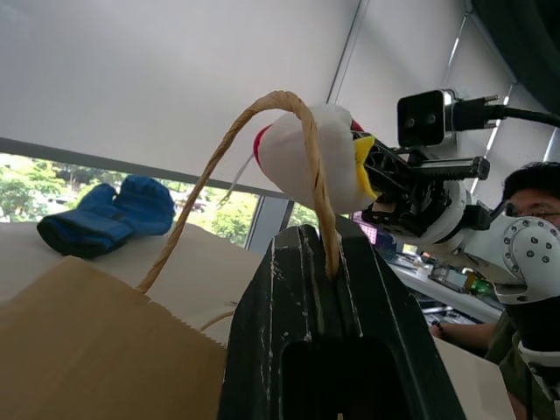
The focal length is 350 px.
<question>Along the optical axis, what's the offset from the point at (442,227) to the point at (335,83) (centimetres)? No need to be exact.</question>
<answer>121</answer>
<question>From where this photo was taken, how far away is the point at (546,280) (centimetres)? No need to be exact.</question>
<answer>26</answer>
<question>I need to know which of the point at (37,235) and the point at (521,232) is farther from the camera.</question>
<answer>point at (37,235)</answer>
<question>Please compute the straight-line distance between the point at (521,232) and the point at (37,235). I need it in centimetres. No need to be exact.</question>
<answer>68</answer>
<question>How far into the scene is the point at (505,293), counting from the camera (centimetres)? No need to be exact.</question>
<answer>29</answer>
<question>How far away from the viewer does the point at (50,221) sit (centimetres)? No need to be exact.</question>
<answer>52</answer>
